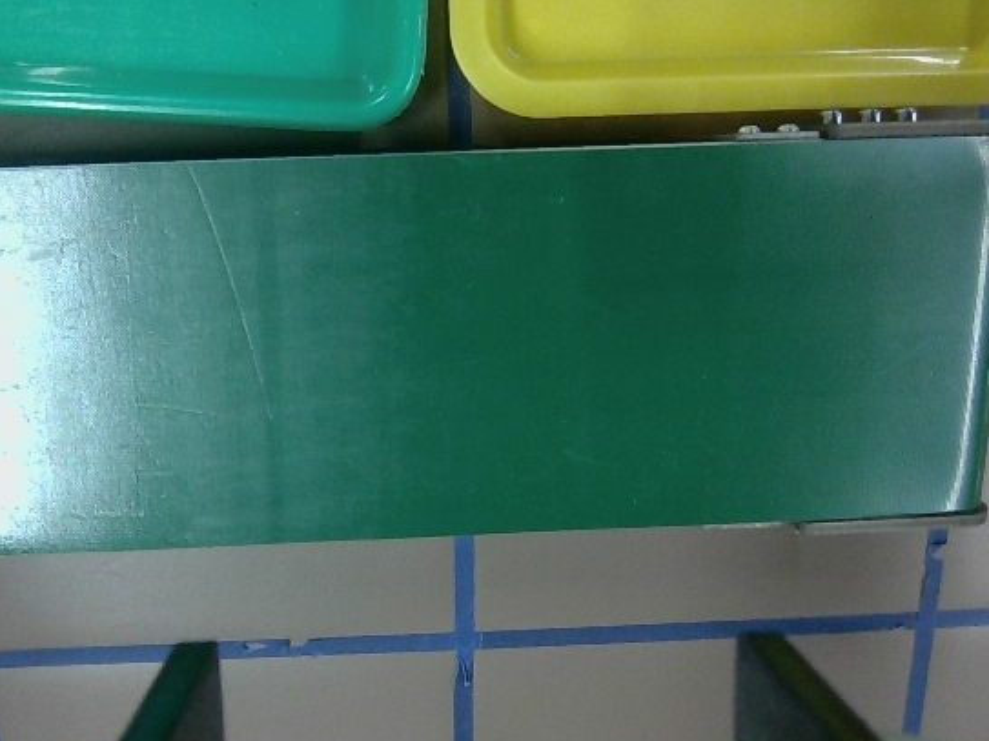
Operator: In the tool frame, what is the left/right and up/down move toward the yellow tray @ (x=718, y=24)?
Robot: right 119 millimetres, then up 173 millimetres
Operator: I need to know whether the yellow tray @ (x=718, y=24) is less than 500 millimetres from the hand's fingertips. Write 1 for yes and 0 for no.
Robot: 1
